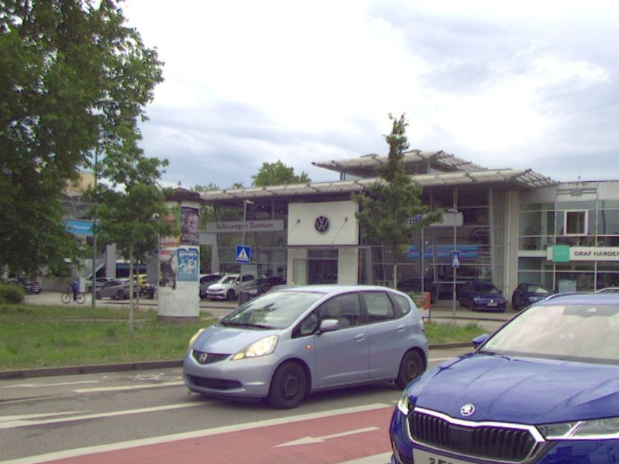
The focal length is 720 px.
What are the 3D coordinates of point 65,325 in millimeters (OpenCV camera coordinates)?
(-7565, 2779, 21635)

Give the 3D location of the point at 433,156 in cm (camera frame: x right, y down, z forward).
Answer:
(879, -513, 5258)

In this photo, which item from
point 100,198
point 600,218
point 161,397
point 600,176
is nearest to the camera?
point 161,397

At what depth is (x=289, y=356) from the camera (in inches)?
344

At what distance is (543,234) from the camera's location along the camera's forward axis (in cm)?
4340

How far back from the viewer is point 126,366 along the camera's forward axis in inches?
473

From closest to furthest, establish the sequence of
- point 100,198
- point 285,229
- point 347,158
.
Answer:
point 100,198
point 285,229
point 347,158

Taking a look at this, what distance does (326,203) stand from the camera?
1866 inches

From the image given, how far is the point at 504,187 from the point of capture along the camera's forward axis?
43896mm

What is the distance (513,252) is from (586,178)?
5710 millimetres

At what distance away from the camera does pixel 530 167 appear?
38345 millimetres

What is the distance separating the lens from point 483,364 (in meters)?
5.12

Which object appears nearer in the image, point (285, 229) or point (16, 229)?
point (16, 229)

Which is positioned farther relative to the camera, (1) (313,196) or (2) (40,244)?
(1) (313,196)

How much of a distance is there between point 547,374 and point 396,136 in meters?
19.2

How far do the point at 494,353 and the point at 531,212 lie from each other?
4070 centimetres

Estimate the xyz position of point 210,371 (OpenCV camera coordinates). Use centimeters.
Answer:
(-119, 163, 851)

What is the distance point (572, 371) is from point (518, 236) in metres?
40.9

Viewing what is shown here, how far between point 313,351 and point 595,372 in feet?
15.2

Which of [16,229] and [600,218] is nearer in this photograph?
[16,229]

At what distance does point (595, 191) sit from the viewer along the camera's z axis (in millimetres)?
42089

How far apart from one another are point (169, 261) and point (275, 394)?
1476cm

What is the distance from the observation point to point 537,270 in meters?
45.7
